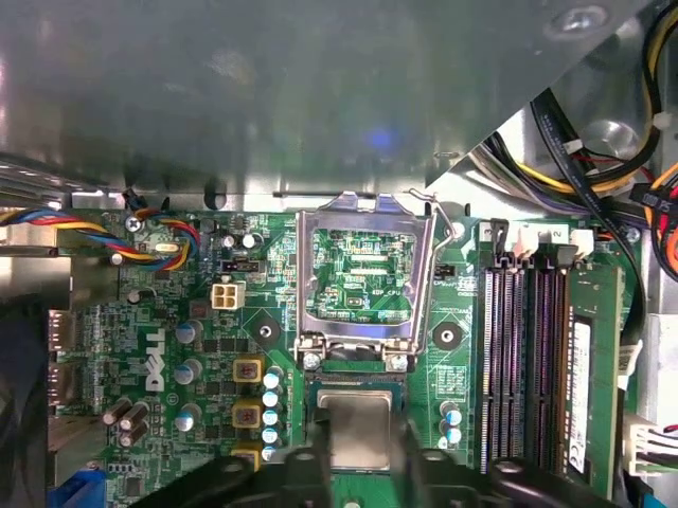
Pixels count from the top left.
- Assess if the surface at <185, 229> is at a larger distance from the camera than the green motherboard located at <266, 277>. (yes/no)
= No.
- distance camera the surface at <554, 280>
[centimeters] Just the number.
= 16.7
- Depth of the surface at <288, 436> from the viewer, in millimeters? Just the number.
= 176
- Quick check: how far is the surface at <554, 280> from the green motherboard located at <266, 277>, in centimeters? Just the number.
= 11.7
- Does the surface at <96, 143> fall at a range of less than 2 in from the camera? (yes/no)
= No.
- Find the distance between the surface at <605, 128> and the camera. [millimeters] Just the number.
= 183
